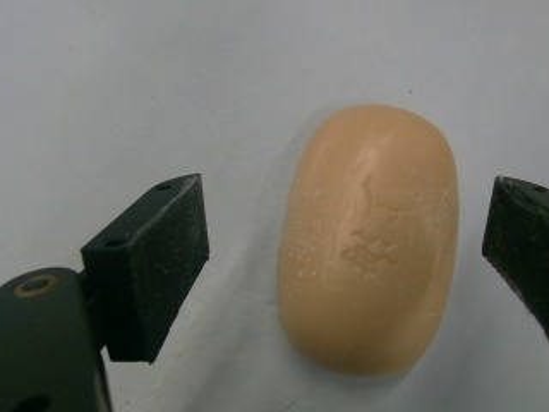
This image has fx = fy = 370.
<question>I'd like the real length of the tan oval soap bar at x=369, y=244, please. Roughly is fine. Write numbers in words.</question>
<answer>Nine centimetres</answer>
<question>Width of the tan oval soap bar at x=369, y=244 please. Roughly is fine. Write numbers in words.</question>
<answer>Six centimetres</answer>
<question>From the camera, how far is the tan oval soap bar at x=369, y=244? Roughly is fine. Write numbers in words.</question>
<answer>Twelve centimetres</answer>
